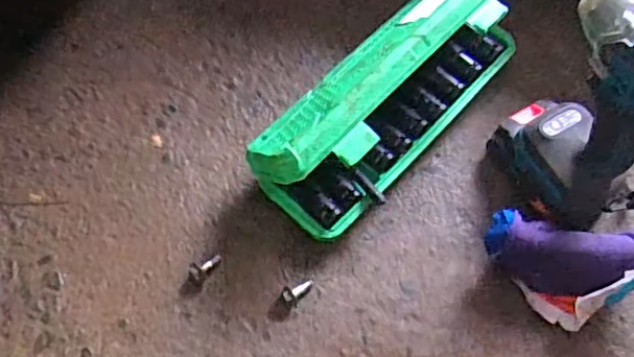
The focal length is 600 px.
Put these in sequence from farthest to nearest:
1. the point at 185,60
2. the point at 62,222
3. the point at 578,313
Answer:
the point at 185,60, the point at 62,222, the point at 578,313

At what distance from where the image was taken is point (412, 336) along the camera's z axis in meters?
0.511

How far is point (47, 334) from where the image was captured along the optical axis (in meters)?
0.516

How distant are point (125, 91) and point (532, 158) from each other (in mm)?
389

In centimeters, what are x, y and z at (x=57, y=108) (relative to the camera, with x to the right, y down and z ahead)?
(-25.0, -6.9, 59.5)

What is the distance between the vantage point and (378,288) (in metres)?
0.527

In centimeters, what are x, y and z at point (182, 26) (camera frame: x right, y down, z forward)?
(-14.0, -15.8, 63.0)

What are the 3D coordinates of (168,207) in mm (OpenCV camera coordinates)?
(-134, 26, 556)

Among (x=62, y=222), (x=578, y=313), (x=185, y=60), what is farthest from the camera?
(x=185, y=60)

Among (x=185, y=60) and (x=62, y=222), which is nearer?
(x=62, y=222)

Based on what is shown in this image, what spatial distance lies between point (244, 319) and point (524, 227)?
0.246 metres

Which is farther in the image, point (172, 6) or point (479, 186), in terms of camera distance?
point (172, 6)

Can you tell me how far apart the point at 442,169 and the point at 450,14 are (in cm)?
14.6

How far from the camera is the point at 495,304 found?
52.2 centimetres

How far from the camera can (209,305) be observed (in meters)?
0.522

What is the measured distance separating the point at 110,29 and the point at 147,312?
0.295 meters

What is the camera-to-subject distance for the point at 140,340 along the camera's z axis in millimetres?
512

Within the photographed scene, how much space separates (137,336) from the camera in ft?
1.685

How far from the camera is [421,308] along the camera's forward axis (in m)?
0.520

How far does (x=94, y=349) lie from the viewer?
0.510 meters

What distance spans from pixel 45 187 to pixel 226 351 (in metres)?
0.228

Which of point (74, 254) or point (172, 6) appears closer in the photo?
point (74, 254)

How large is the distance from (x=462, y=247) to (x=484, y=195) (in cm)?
5.7
